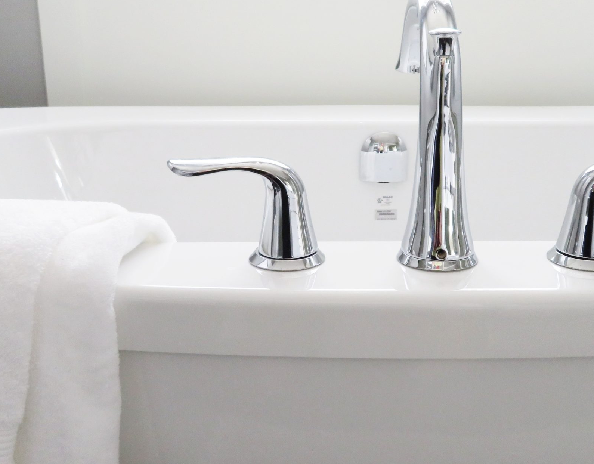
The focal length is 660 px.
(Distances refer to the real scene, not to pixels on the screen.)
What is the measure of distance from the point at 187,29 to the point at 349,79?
321 millimetres

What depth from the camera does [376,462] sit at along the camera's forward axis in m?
0.47

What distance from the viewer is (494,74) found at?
4.11 feet

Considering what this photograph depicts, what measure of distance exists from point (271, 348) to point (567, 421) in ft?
0.69

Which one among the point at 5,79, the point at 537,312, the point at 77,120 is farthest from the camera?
the point at 5,79

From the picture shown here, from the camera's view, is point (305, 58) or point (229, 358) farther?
point (305, 58)

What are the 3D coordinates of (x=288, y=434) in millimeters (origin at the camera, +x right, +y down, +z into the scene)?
(-6, 143, 473)

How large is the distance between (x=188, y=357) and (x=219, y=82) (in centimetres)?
89

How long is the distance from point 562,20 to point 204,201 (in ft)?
2.45

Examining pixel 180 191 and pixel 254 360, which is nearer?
pixel 254 360

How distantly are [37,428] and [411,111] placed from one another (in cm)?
85

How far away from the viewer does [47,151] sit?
1.05 m

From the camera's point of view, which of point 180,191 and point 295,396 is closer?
point 295,396

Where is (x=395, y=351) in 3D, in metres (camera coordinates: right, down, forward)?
(0.07, 0.08, 0.44)

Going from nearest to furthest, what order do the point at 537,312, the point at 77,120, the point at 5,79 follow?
1. the point at 537,312
2. the point at 77,120
3. the point at 5,79

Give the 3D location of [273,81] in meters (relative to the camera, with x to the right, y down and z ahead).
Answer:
(-0.04, -0.29, 1.26)

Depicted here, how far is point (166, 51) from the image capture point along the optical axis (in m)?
1.25

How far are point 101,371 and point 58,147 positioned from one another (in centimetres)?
70

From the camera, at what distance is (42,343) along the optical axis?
0.43 meters

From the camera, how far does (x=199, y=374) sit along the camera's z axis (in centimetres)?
47

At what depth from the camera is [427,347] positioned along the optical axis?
17.4 inches

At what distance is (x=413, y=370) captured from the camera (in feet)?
1.48

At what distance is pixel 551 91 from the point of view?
126 cm
